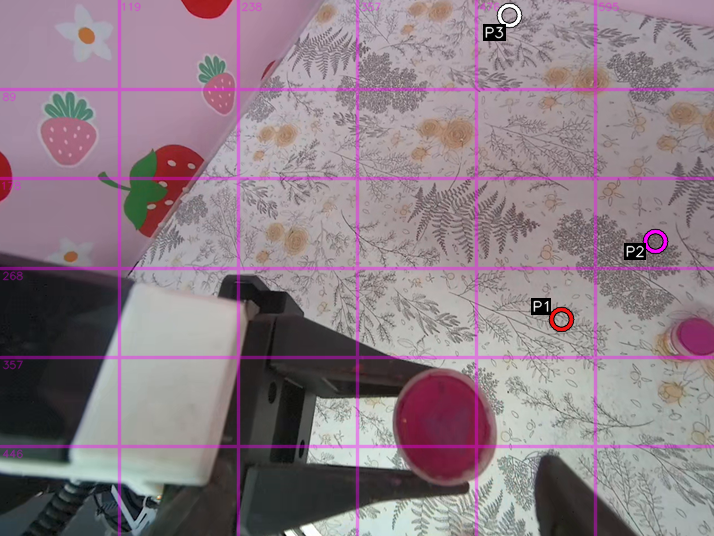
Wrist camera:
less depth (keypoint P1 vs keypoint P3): keypoint P1
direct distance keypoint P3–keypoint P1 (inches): 16.6
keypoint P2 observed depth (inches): 14.8
